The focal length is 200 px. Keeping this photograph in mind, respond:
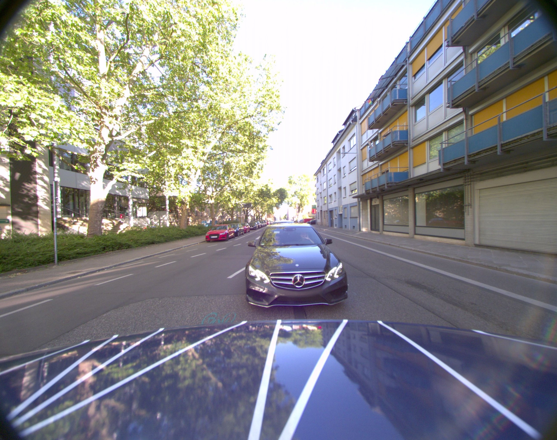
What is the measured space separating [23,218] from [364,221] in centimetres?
2698

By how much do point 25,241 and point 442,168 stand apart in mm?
17638

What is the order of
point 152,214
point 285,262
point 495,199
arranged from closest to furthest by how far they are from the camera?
point 285,262
point 495,199
point 152,214

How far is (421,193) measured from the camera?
1220cm

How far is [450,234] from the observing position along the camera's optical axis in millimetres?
10168

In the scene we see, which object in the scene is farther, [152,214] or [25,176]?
[152,214]

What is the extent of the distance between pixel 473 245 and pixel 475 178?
9.90ft

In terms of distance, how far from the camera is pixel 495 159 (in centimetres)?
683

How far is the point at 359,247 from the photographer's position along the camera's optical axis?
37.7ft

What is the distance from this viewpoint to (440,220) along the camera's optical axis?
16.7 m

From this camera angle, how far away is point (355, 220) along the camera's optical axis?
2306 centimetres

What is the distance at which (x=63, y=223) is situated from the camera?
15170mm

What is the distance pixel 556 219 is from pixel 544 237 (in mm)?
682

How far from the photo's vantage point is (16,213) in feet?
40.5

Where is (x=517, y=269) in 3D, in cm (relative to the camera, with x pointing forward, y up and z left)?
(580, -140, -707)

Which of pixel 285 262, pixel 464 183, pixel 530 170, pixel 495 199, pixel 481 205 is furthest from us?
pixel 464 183

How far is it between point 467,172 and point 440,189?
1.86m

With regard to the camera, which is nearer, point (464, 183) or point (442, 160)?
point (442, 160)

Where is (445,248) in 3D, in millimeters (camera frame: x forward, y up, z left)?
(9627, -1284, -8178)

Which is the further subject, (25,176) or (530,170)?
(25,176)

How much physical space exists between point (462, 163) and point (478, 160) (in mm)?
679

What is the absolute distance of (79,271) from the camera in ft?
23.6

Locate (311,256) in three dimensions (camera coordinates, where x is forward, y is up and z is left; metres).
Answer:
(3.88, -0.69, -0.63)
